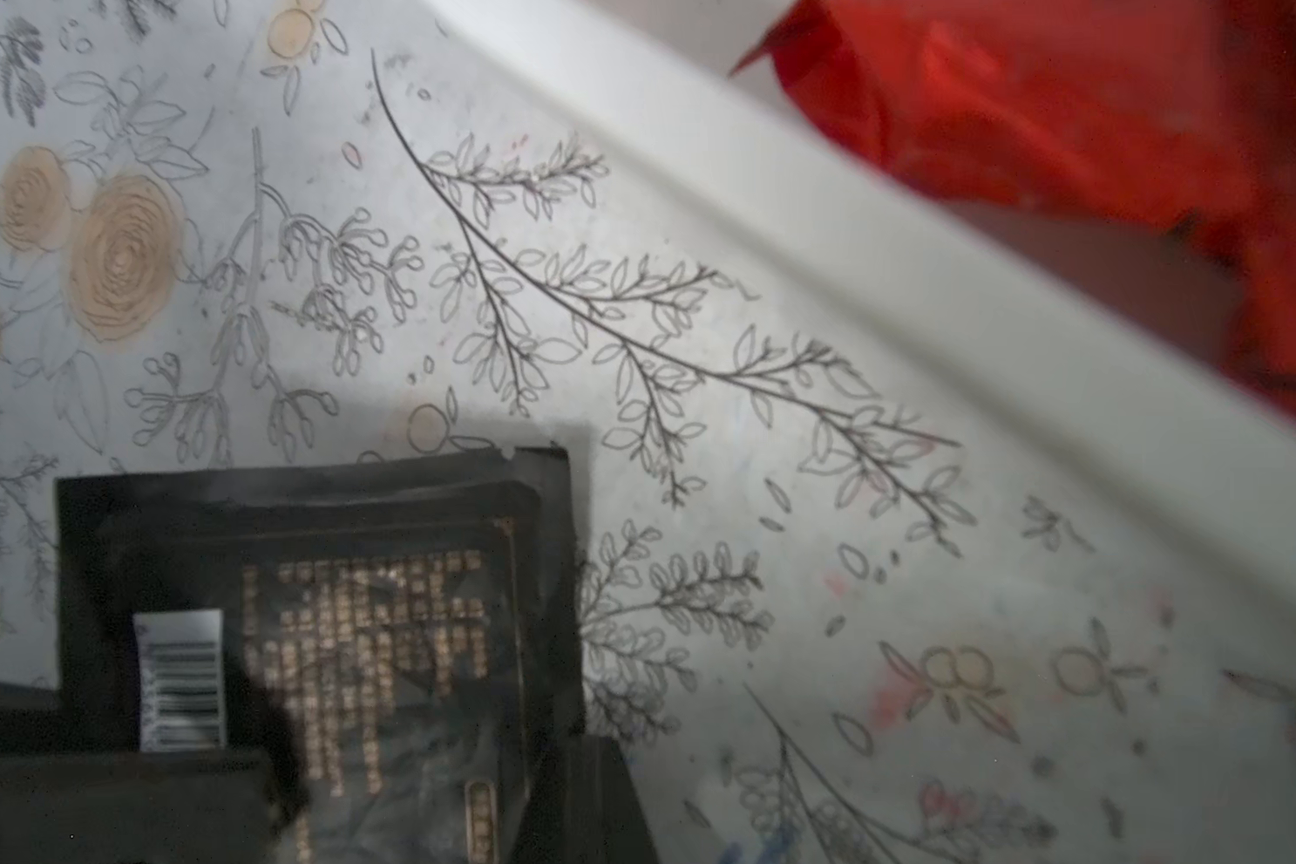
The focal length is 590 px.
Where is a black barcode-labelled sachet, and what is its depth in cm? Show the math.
Position in the image: (178, 638)
Edges: (140, 683), (222, 678)
Size in pixels = sqrt((222 - 140)^2 + (683 - 678)^2) = 82 px
Physical size: about 1.4 cm
Depth = focal length * physical size / size in pixels = 590 * 1.4 / 82 = 10.1 cm
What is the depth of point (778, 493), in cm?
9.4
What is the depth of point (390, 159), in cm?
12.3
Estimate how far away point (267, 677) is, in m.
0.099
